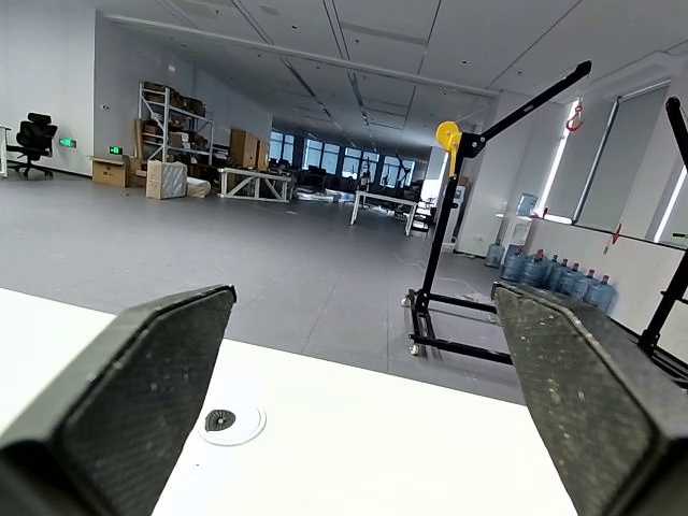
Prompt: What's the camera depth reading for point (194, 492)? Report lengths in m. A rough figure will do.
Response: 0.24m

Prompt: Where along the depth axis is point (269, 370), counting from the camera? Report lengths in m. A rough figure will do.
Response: 0.40m

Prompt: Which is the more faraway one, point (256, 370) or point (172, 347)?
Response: point (256, 370)

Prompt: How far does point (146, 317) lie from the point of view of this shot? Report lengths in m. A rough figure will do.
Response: 0.07m

